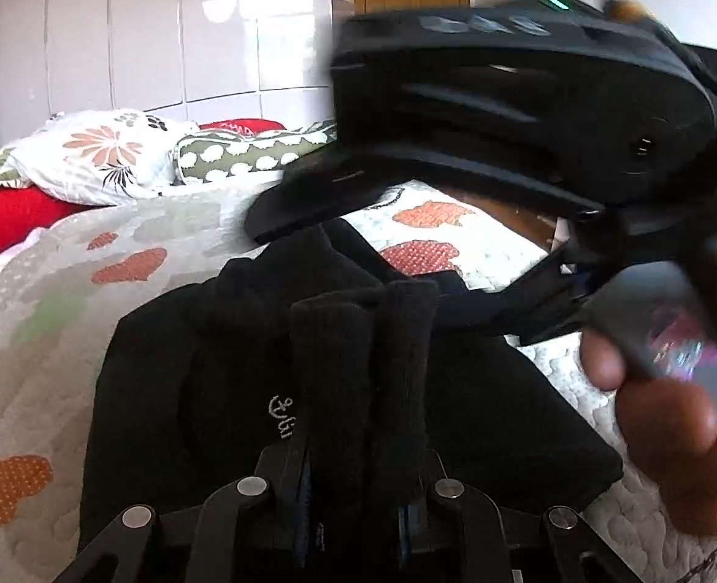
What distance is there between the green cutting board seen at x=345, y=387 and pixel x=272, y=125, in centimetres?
not visible
Where in the image do you see the floral pillow, and how far from the camera (in centimetres)?
x=88, y=152, 57.3cm
Calculate the distance from the green dotted pillow seen at x=254, y=156 to pixel x=655, y=332. In centimetres, please.
73.1
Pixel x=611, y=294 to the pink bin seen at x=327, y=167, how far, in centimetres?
not in frame
